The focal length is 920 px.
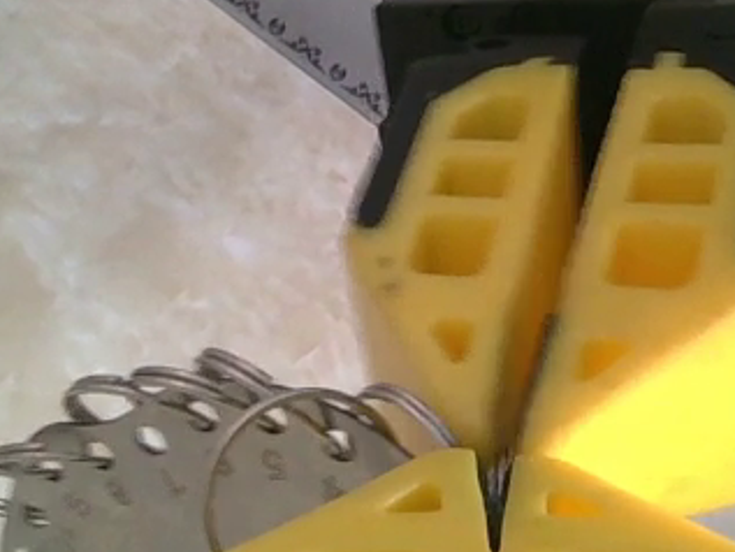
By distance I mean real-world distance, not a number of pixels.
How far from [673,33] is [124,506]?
0.322ft

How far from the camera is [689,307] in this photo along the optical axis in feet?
0.320

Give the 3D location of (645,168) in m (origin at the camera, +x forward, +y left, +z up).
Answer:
(0.112, -0.035, 0.014)

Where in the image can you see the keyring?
(260, 411)

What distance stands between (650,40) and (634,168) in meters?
0.029

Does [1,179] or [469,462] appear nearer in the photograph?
[469,462]

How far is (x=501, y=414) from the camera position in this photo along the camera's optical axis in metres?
0.102

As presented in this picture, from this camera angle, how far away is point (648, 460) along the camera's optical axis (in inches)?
3.88

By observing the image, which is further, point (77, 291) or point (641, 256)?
point (77, 291)

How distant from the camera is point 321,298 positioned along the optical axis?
20.07 inches

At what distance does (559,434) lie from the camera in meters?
0.093

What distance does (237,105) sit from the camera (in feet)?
1.882

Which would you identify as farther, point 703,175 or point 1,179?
point 1,179

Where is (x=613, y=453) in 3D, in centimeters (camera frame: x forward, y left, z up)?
(9.6, -2.6, -1.9)

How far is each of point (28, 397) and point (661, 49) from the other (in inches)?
12.64

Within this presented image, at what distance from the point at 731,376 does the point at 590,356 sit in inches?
0.63

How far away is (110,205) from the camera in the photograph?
1.535 feet

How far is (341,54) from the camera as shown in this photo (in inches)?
28.43
